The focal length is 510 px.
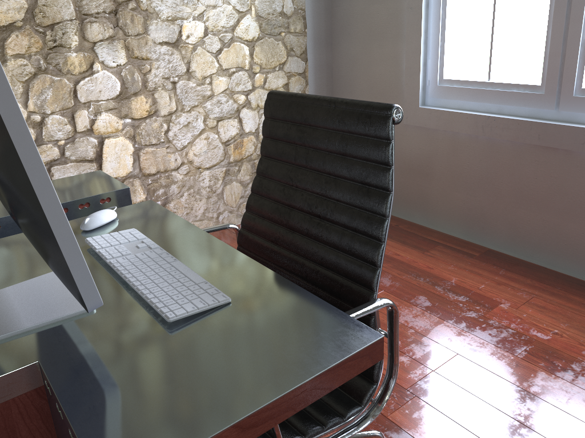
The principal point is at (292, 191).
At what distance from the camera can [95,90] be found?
8.02ft

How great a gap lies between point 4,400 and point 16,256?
1.45 ft

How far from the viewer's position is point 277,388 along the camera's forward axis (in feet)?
2.18

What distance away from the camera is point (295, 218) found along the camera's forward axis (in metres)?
1.22

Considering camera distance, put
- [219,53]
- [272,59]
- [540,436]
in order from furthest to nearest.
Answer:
1. [272,59]
2. [219,53]
3. [540,436]

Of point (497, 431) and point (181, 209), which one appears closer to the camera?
point (497, 431)

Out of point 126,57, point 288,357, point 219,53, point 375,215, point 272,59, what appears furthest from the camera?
point 272,59

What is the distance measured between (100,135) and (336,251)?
5.88 ft

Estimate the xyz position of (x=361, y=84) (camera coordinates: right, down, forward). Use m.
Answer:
(0.44, -0.68, 3.20)

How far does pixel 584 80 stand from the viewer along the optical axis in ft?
7.39

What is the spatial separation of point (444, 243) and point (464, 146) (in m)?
0.53

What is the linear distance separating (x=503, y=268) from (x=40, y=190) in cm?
228

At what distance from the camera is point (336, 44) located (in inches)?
130

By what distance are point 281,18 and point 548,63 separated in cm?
149

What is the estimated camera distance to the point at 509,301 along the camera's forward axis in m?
2.17

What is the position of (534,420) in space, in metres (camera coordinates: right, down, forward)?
(0.74, 0.70, 1.54)

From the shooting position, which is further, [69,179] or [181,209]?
[181,209]

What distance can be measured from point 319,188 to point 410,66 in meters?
1.93

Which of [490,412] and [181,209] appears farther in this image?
[181,209]

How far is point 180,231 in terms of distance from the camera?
3.90ft

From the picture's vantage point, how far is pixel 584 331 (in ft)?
6.41

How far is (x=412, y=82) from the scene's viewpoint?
9.46 ft

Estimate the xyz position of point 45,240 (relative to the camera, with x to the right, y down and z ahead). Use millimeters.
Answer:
(-342, 70, 701)
